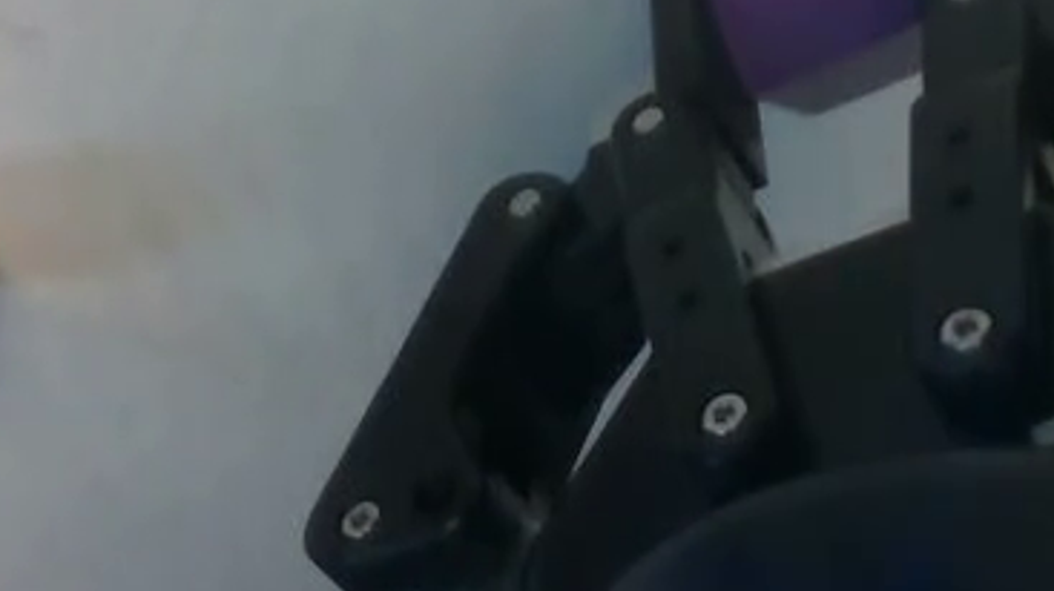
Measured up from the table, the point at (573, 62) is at 0 inches.
